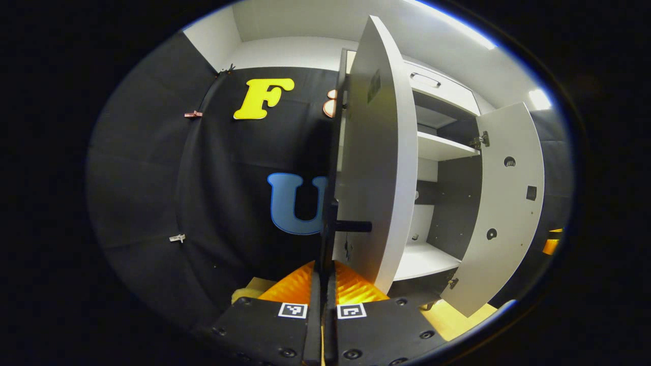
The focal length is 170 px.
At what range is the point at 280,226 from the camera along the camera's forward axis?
0.272 m

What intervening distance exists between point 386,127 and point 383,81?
4.5cm

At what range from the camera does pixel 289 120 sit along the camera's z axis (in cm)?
27.4

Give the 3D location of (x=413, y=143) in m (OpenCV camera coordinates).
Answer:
(0.053, -0.029, 0.084)

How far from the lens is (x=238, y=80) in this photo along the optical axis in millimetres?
264

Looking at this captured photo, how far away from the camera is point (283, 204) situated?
272 mm

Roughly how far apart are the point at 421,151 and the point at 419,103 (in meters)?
0.073

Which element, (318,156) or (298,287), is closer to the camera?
(298,287)

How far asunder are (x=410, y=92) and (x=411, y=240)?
252mm

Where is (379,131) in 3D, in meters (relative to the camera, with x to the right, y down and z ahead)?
(0.039, -0.043, 0.105)

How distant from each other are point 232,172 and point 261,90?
0.664 feet

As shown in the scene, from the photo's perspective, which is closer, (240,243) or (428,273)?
(428,273)

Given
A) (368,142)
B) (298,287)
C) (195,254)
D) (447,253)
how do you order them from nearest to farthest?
(298,287) → (368,142) → (447,253) → (195,254)

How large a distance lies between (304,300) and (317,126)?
0.286 metres

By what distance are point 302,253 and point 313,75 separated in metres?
0.425

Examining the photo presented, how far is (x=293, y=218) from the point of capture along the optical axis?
274 mm

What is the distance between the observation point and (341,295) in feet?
0.249

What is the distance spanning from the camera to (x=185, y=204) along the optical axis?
22.4 centimetres

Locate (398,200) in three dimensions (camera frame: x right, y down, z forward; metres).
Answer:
(0.042, 0.009, 0.086)

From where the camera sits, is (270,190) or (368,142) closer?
(368,142)

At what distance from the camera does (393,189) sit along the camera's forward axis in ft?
0.288

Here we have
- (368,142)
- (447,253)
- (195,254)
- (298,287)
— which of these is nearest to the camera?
(298,287)

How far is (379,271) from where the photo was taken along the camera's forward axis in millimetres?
90
